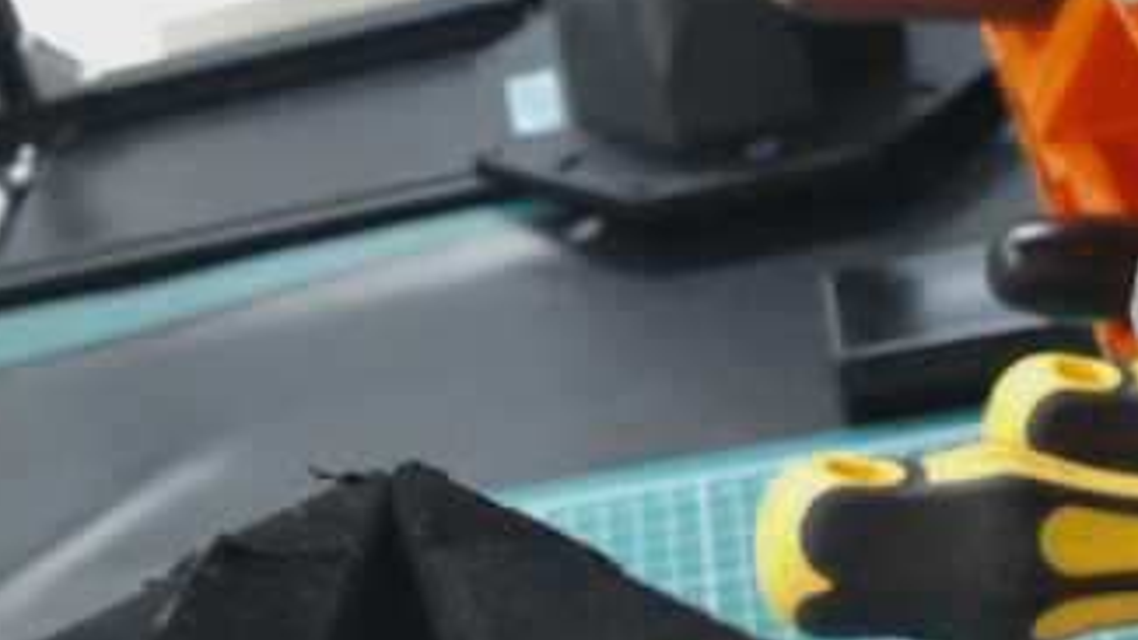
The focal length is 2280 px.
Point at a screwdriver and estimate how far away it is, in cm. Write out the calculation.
Position in the image: (982, 547)
Opposite edges: (1069, 463), (1069, 638)
Size in the image = 638 − 463 = 175 px
Physical size ≈ 2.7 cm
Distance = focal length × physical size ÷ size in the image = 2280 × 2.7 ÷ 175 = 35.2 cm
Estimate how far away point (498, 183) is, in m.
0.776
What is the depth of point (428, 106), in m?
0.867
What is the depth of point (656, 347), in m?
0.688
